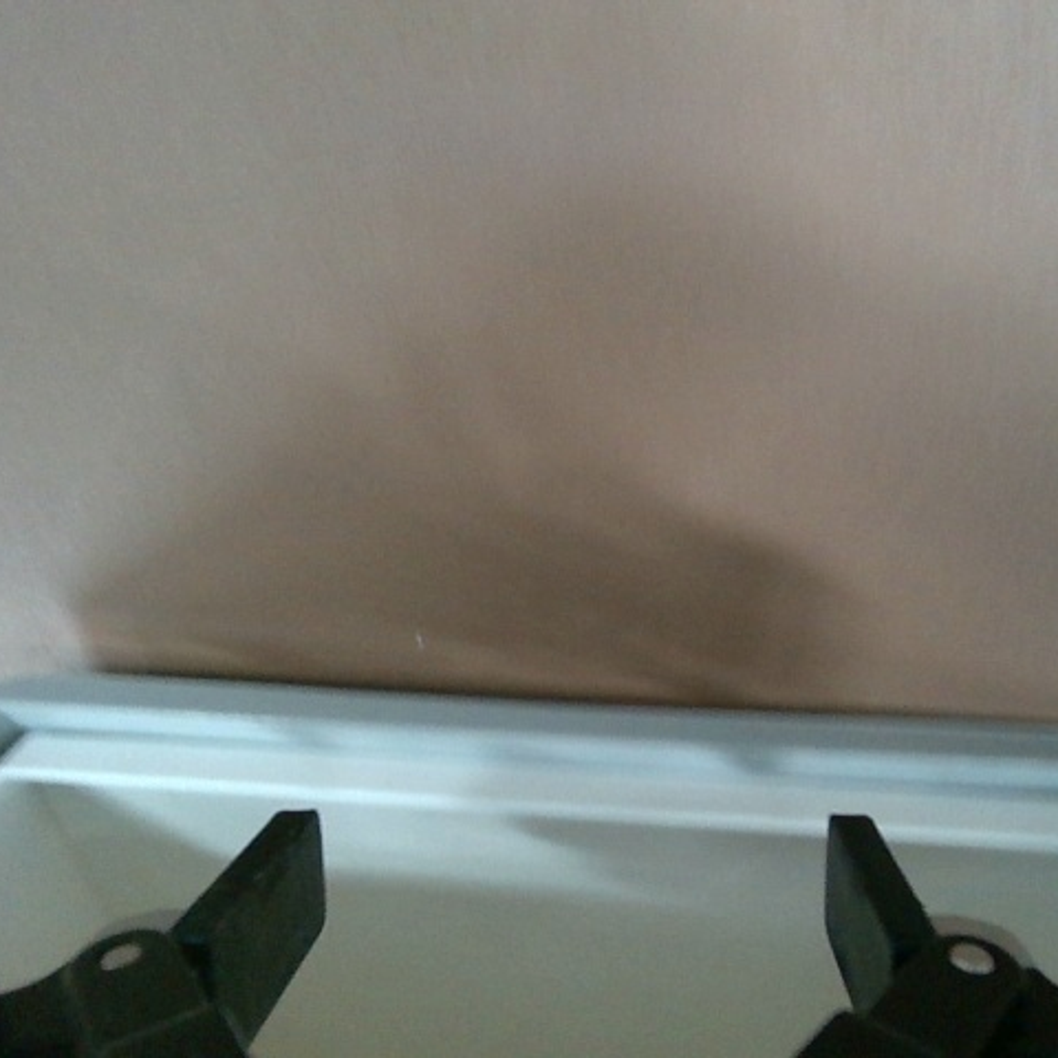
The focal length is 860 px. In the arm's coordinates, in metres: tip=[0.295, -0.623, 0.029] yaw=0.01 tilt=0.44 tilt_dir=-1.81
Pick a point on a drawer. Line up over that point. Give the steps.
Drawer: at (578, 728)
Spot straight below the gripper: (583, 816)
Gap right in the picture ~ -0.003 m
Gap up in the picture ~ 0.011 m
Picture right, in the arm's axes = (cos(yaw), sin(yaw)) = (cos(0.01), sin(0.01)) = (1.000, 0.010)
Picture up, in the arm's axes = (-sin(yaw), cos(yaw)) = (-0.010, 1.000)
Move = gap right * picture right + gap up * picture up = -0.003 * (1.000, 0.010) + 0.011 * (-0.010, 1.000) = (-0.003, 0.011) m
Goal = tip + move = (0.295, -0.623) + (-0.003, 0.011) = (0.292, -0.612) m
Distance to move = sqrt((-0.003)**2 + 0.011**2) = 0.011 m
Lined up already (within 0.02 m)? 0.011 < 0.02, so yes
